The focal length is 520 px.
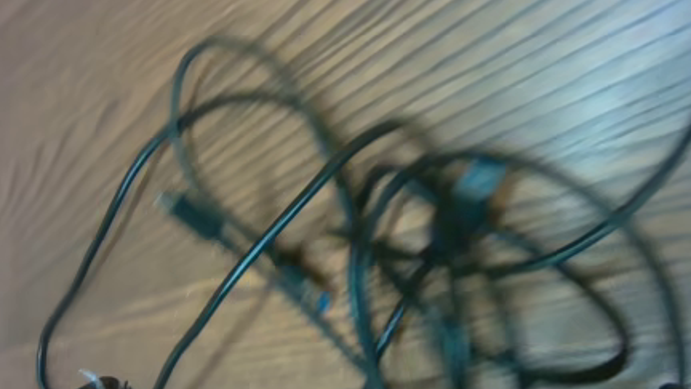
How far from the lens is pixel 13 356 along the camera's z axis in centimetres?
40.1

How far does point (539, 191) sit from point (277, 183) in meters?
0.128

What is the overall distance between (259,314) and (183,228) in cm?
6.8

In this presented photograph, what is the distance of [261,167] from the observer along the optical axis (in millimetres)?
268

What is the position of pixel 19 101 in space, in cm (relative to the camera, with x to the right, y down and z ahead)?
(-21.8, -6.2, 37.5)

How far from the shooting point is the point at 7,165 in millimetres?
388

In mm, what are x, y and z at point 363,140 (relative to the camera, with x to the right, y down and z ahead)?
(9, -24, 236)

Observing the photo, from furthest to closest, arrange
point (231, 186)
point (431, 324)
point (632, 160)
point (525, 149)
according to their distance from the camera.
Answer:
point (231, 186) → point (431, 324) → point (525, 149) → point (632, 160)

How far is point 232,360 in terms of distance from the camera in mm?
287

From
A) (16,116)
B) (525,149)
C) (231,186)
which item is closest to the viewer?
(525,149)

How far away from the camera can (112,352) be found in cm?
34.0

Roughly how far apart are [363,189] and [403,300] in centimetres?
5.3

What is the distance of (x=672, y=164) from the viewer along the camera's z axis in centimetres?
17.2

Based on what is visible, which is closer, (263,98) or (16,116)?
(263,98)

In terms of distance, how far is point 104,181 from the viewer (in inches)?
13.15

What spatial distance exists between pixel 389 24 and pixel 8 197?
0.312m

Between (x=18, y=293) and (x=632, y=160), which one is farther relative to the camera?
(x=18, y=293)

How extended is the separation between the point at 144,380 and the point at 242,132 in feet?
0.558

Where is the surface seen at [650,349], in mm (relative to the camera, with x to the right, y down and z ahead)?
(112, 57, 178)

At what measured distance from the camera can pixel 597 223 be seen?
185 millimetres

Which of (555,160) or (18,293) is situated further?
(18,293)

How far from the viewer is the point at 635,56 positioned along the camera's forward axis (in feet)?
0.579

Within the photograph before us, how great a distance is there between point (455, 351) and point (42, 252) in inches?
11.73
